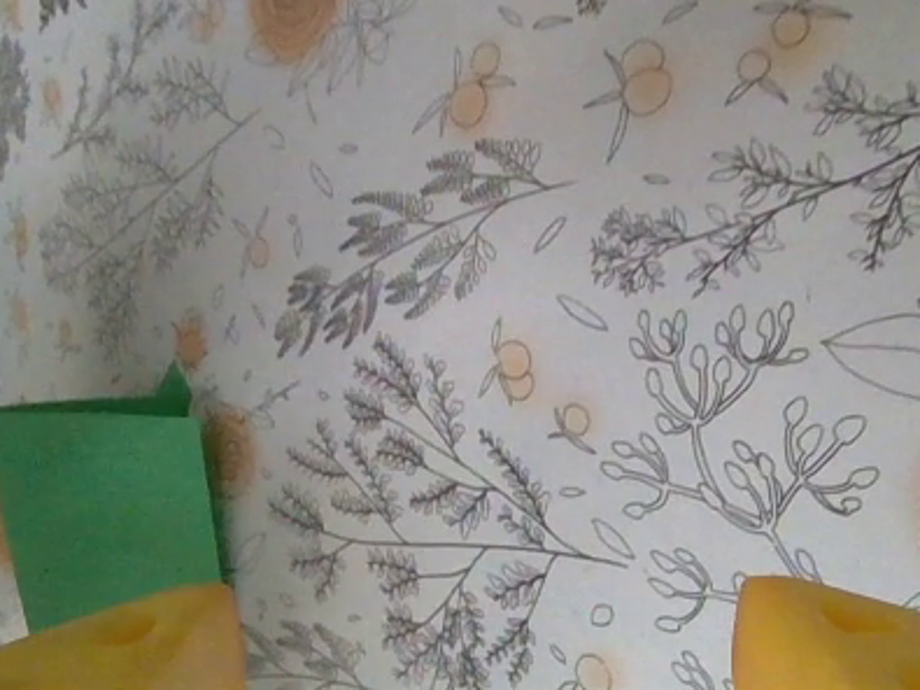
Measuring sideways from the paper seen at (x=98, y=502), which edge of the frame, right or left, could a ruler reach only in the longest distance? Right
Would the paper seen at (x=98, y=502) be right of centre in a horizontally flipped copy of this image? Yes
